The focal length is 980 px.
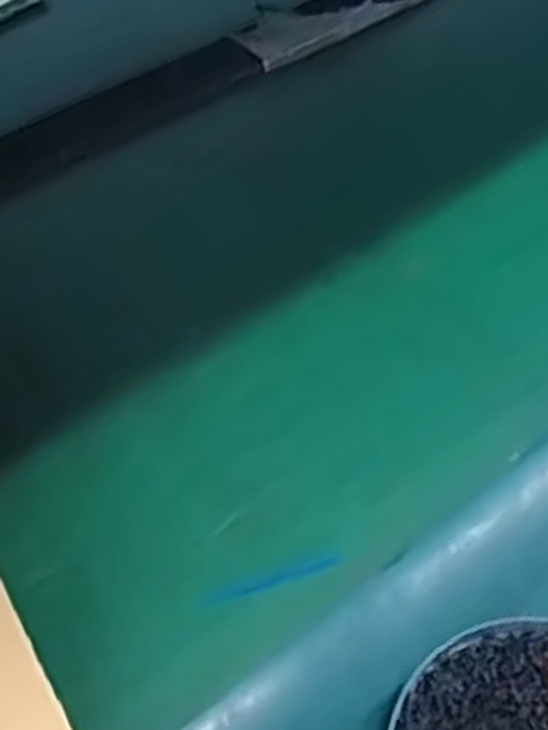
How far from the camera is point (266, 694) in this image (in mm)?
369

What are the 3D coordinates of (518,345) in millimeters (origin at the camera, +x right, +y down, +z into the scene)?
(117, -10, 476)

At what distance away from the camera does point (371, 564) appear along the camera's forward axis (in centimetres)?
40.7

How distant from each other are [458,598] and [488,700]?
47mm

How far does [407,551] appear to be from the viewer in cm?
40.9

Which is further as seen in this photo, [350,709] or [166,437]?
[166,437]

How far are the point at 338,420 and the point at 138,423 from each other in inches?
3.65

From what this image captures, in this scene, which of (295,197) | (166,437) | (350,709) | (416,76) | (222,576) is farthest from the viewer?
(416,76)

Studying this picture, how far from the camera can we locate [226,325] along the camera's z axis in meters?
0.50

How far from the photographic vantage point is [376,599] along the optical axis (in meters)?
0.40

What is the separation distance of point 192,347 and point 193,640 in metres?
0.16

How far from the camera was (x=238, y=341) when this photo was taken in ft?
1.60

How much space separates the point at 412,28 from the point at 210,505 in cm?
41.8

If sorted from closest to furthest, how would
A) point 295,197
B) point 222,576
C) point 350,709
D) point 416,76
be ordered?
point 350,709 → point 222,576 → point 295,197 → point 416,76

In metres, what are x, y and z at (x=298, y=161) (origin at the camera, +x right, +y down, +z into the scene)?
(0.016, -0.133, 0.633)

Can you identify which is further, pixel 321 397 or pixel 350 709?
pixel 321 397

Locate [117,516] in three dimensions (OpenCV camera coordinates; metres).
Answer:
(-0.067, 0.065, 0.424)

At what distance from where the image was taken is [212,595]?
402mm

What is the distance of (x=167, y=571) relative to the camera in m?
0.41

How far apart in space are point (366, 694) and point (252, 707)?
0.04m

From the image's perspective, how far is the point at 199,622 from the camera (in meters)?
0.39

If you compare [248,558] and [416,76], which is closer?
[248,558]
